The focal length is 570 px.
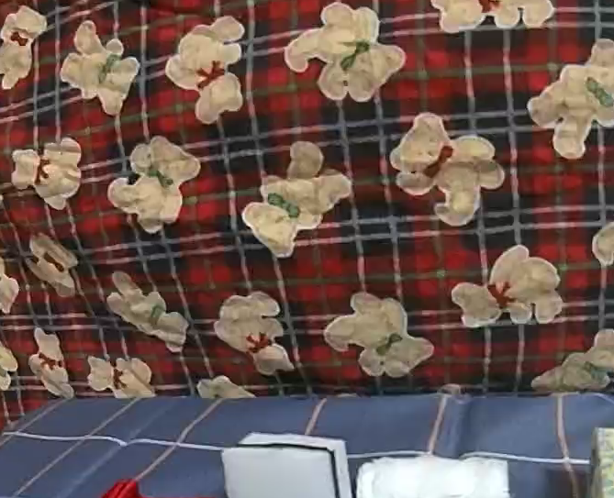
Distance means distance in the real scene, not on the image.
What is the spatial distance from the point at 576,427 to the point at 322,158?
9.91 inches

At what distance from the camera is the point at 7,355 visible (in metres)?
0.54

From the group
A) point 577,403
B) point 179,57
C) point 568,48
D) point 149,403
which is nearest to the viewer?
point 568,48

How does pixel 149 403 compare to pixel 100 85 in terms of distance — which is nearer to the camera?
pixel 100 85

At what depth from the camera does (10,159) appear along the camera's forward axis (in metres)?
0.44

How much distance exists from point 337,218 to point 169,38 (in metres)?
0.19

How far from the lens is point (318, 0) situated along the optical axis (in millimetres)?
361

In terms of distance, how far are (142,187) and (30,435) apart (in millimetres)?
228

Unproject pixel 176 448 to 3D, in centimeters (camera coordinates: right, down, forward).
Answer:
(-9.5, 13.4, 37.0)

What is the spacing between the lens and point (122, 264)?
1.446ft

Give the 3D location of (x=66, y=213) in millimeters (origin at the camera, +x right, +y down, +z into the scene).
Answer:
(-198, -40, 438)

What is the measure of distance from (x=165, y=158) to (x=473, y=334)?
26.0 cm

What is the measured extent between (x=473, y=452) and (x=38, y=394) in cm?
45.3

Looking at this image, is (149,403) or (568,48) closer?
(568,48)

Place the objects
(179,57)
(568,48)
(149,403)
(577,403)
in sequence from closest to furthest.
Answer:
(568,48) → (577,403) → (179,57) → (149,403)

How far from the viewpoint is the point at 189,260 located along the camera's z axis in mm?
421

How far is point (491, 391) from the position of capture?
399 mm

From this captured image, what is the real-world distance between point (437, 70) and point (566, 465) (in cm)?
26.3

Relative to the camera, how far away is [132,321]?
468 millimetres

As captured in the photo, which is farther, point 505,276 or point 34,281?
point 34,281

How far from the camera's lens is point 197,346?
0.46 m

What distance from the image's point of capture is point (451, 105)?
351 mm

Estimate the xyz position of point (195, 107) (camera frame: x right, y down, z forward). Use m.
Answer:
(-0.081, -0.105, 0.394)
